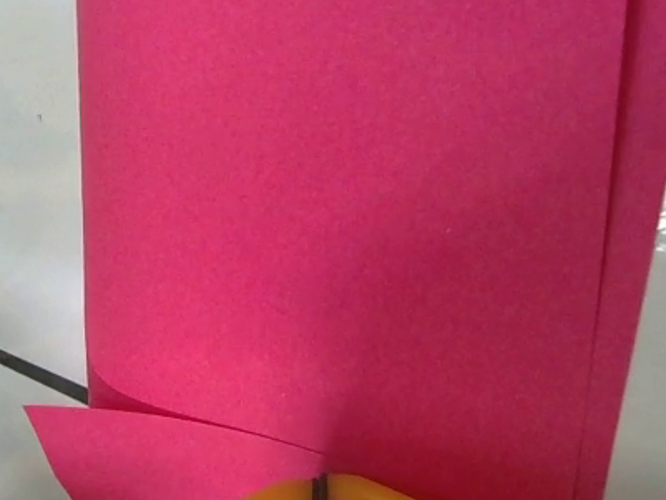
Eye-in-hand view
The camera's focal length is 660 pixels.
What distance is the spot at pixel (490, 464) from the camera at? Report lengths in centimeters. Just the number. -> 7.7
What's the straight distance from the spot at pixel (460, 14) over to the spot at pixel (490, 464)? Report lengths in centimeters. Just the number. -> 5.1
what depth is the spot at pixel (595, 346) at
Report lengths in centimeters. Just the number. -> 6.9
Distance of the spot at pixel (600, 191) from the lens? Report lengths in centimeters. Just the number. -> 6.6
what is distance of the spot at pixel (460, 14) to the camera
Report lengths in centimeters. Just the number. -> 7.2
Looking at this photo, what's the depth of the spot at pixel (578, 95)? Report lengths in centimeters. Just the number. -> 6.7
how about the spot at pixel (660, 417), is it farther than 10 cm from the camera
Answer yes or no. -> No.
